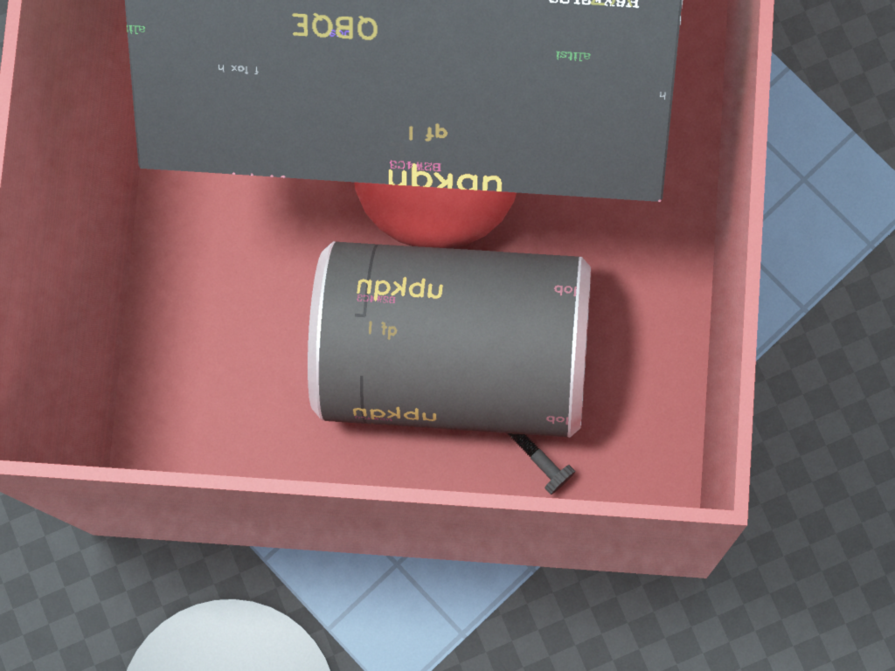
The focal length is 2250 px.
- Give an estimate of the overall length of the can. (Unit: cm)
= 11.0
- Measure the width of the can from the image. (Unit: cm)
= 7.2
